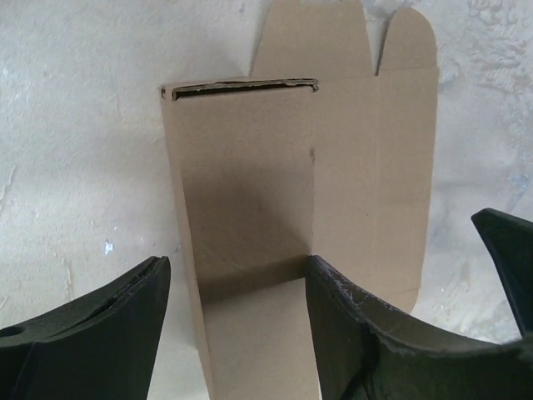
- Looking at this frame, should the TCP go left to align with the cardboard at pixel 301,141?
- No
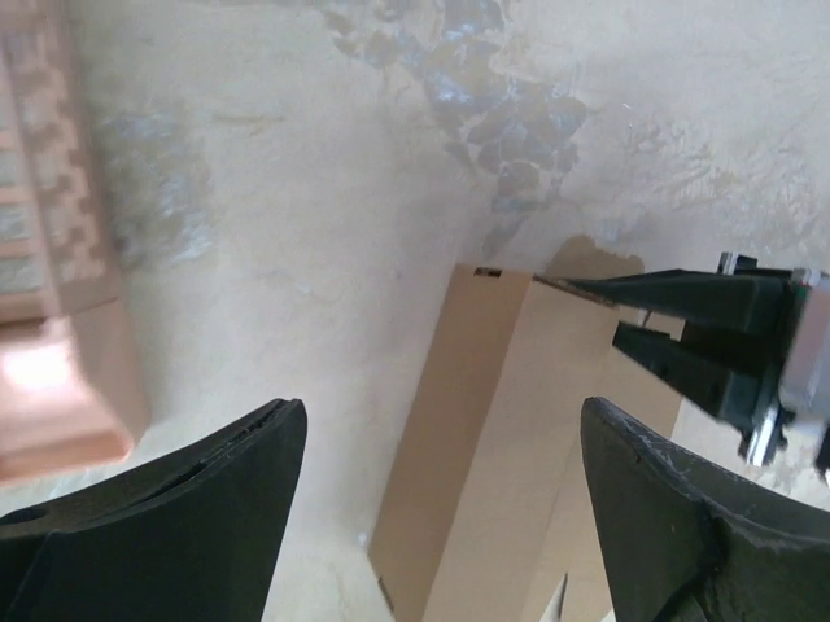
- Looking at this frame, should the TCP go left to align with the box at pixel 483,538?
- No
